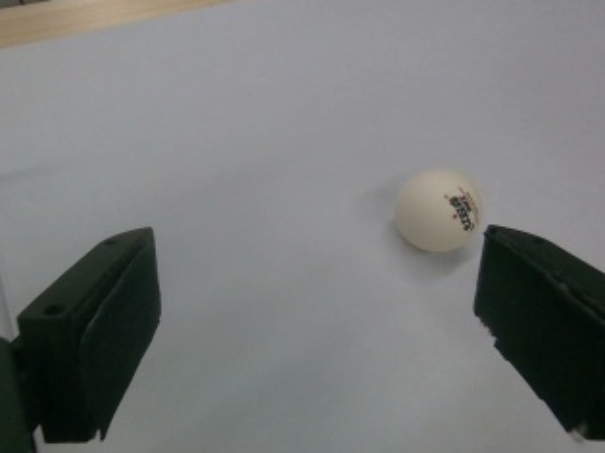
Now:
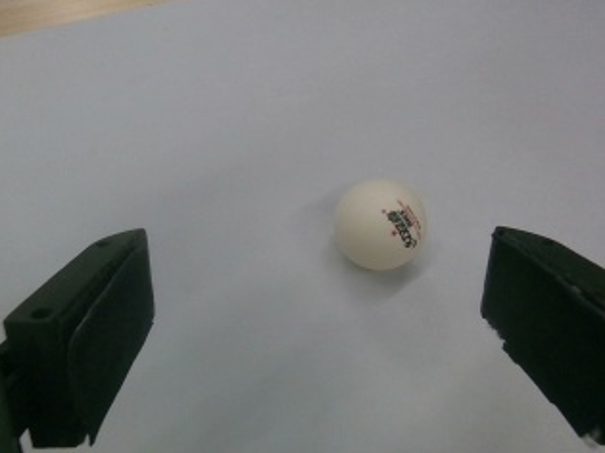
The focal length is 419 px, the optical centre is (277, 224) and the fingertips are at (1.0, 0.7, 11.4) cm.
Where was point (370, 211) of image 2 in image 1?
[432, 196]
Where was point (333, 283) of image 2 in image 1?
[392, 263]
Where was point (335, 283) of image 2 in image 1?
[391, 265]
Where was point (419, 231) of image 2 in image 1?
[477, 215]
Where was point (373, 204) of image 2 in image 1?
[436, 190]
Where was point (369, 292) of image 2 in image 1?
[425, 273]
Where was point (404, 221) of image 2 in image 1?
[464, 206]
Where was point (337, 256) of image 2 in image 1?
[396, 239]
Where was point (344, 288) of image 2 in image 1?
[403, 268]
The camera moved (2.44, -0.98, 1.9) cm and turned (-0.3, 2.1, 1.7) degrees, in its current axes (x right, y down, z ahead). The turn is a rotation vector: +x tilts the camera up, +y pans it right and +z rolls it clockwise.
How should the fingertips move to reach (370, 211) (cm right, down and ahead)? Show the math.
In image 1: (432, 196)
Lens distortion: small
Without the rotation = (432, 196) rotated by (0.3, -2.1, -1.7) degrees = (414, 190)
Disparity in x = 414 - 370 = 44 px
Pixels from centre = 414 - 277 = 137 px
Depth = (focal length * move right - pixels from centre * move ahead) / disparity = (419 * 2.44 - 137 * 1.9) / 44 = (1022.36 - 260.3) / 44 = 762.06 / 44 = 17.3 cm
Right of the camera = (x - centre x) * depth / focal length = (370 - 277) * 17.3 / 419 = 3.8 cm
Down from the camera = (y - centre y) * depth / focal length = (211 - 224) * 17.3 / 419 = -0.5 cm
Offset = (right, down, depth) - fingertips = (3.8, -0.5, 17.3) - (1.0, 0.7, 11.4) = (2.8, -1.2, 5.9) cm
Between the fingers? no
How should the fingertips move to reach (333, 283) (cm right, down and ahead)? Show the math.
In image 1: (392, 263)
Lens distortion: small
Without the rotation = (392, 263) rotated by (0.3, -2.1, -1.7) degrees = (377, 257)
Disparity in x = 377 - 333 = 44 px
Pixels from centre = 377 - 277 = 100 px
Depth = (focal length * move right - pixels from centre * move ahead) / disparity = (419 * 2.44 - 100 * 1.9) / 44 = (1022.36 - 190) / 44 = 832.36 / 44 = 18.9 cm
Right of the camera = (x - centre x) * depth / focal length = (333 - 277) * 18.9 / 419 = 2.5 cm
Down from the camera = (y - centre y) * depth / focal length = (283 - 224) * 18.9 / 419 = 2.7 cm
Offset = (right, down, depth) - fingertips = (2.5, 2.7, 18.9) - (1.0, 0.7, 11.4) = (1.5, 2.0, 7.5) cm
Between the fingers? no
